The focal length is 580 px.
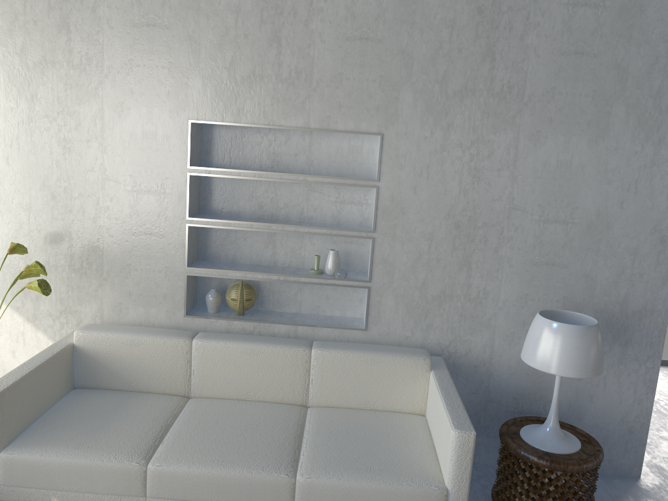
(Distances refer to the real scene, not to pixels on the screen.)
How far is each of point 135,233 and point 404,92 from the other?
149 cm

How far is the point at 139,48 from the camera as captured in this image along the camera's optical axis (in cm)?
273

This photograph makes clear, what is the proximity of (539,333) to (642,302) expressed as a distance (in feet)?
2.46

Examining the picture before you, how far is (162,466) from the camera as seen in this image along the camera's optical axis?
2192 mm

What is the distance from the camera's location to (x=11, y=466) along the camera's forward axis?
220 cm

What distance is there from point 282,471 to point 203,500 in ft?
1.04

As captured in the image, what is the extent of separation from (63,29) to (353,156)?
1.51 m

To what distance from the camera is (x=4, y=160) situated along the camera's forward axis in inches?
112

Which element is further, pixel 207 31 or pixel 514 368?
pixel 514 368

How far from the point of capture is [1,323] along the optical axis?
9.81 feet

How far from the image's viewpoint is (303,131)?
2.99 meters

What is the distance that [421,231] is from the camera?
9.34 ft

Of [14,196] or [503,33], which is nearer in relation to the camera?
[503,33]

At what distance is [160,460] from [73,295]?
115 centimetres

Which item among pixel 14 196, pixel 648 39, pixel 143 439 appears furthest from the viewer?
pixel 14 196

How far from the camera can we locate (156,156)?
2818 mm

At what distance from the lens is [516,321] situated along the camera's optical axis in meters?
2.91

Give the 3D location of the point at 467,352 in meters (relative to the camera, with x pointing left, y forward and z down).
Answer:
(-0.68, 2.95, 0.52)

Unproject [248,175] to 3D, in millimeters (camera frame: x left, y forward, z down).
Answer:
(415, 2823, -365)

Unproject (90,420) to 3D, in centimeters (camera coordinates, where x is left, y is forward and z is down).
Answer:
(103, 245, 72)

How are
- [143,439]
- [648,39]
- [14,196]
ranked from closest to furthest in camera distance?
1. [143,439]
2. [648,39]
3. [14,196]

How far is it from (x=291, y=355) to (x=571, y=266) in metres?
1.44

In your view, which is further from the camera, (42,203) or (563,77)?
(42,203)
